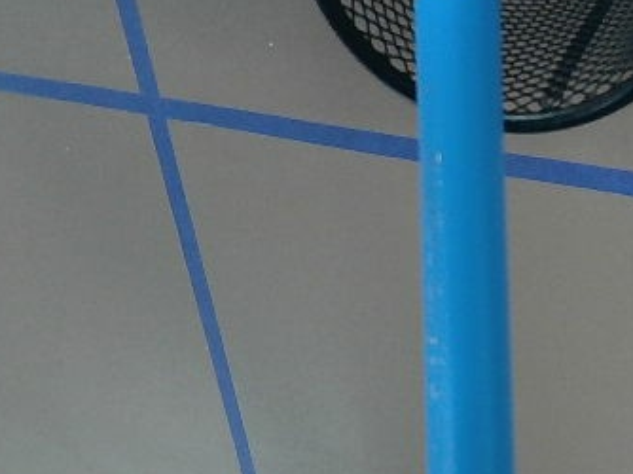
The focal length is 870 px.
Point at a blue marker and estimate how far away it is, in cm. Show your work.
Location: (469, 397)
Edge pixels: (425, 320), (506, 318)
Span in the image = √((506 - 425)² + (320 - 318)²) = 81 px
Physical span ≈ 1.3 cm
Depth = focal length × physical span / span in the image = 870 × 1.3 / 81 = 14.0 cm
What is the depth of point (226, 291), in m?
0.429
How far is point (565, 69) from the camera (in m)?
0.204
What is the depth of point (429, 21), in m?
0.145
